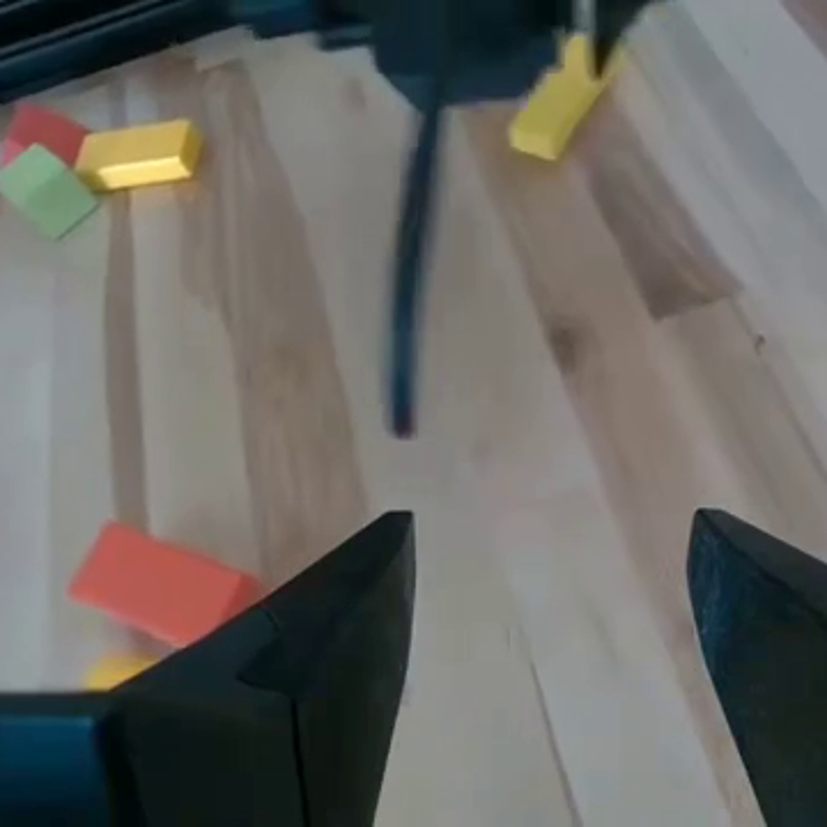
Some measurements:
fingertip-to-green block at [37, 182] distance	38 cm
EE vertical move in image to aim at the red block at [148, 582]	down
the yellow block at [134, 157] separation from fingertips	37 cm
end effector to the red block at [148, 582] axial	13 cm
required lateral move for the red block at [148, 582]	left
